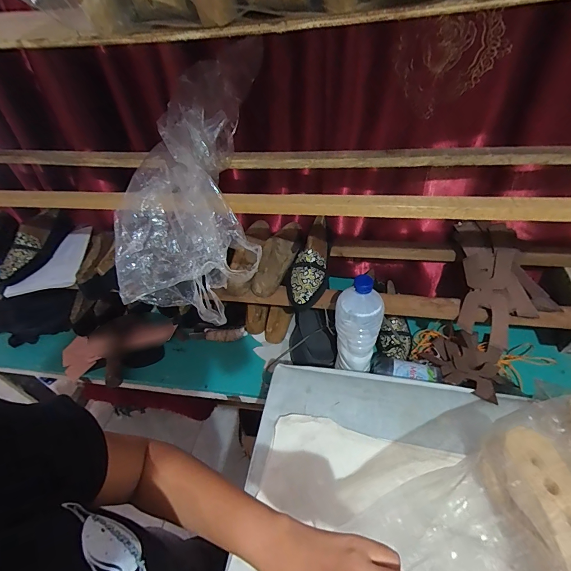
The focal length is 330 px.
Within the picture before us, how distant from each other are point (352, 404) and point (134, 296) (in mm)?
401

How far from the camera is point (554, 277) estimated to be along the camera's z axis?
2.568ft

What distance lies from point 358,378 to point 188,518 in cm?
38.3

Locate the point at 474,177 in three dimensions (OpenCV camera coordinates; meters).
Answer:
(0.385, -0.220, 0.679)

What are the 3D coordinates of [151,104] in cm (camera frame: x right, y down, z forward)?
(-34.5, -46.8, 85.8)

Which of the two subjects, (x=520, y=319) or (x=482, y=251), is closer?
(x=520, y=319)

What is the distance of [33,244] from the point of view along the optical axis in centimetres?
77.0

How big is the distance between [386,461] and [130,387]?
61.1cm

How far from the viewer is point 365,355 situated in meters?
0.657

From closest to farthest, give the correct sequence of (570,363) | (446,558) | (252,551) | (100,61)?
(252,551), (446,558), (100,61), (570,363)

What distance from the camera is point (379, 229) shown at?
0.825 m

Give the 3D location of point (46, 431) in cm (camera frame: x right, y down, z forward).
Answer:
(-18.2, 11.1, 25.4)

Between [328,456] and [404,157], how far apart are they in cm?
53.3

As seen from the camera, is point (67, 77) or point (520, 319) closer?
point (520, 319)

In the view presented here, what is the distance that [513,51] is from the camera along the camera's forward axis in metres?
0.529

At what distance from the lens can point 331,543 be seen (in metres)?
0.267

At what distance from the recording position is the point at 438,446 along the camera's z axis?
53.7 cm

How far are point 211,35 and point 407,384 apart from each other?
603mm

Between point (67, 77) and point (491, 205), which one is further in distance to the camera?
point (67, 77)

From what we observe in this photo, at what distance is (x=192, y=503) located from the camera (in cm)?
32.2

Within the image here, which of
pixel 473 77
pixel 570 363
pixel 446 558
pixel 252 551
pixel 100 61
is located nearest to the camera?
pixel 252 551

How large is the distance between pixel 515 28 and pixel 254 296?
0.625m

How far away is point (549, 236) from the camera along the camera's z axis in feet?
2.458
